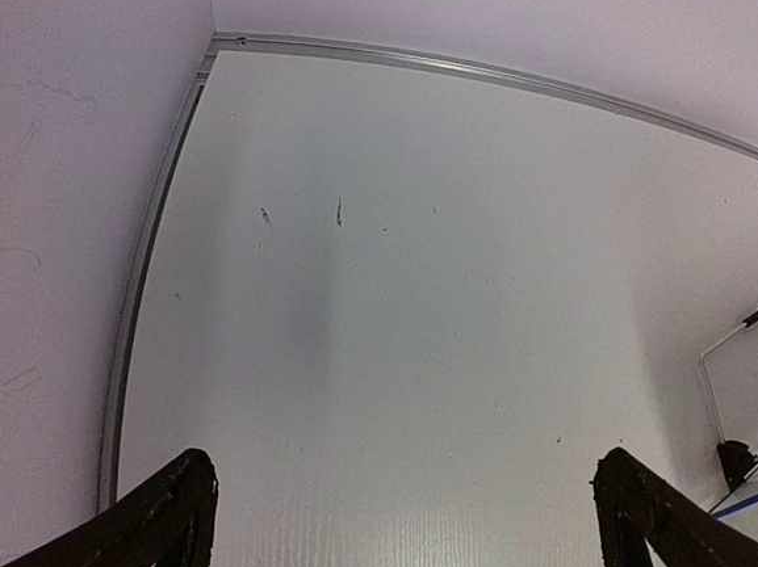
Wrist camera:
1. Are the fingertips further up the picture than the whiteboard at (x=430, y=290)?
no
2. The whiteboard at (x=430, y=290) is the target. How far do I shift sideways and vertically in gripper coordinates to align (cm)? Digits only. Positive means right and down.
(1.6, 9.8)
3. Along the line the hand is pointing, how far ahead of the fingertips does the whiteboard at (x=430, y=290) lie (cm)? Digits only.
25.1
